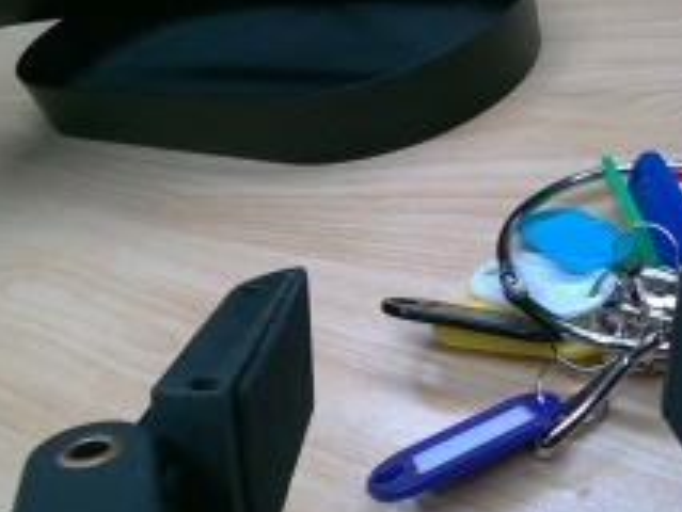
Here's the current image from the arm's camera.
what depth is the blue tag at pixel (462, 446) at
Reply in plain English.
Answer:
In this image, the depth of the blue tag at pixel (462, 446) is roughly 0.152 meters.
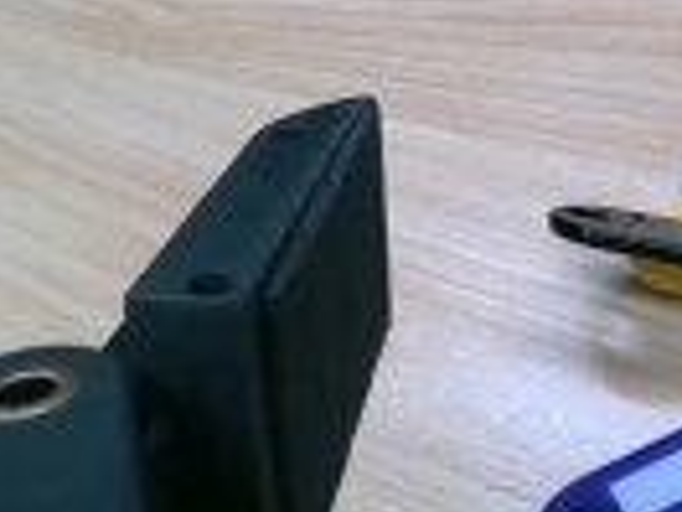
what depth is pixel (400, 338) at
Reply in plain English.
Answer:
In this image, the depth of pixel (400, 338) is roughly 0.189 meters.
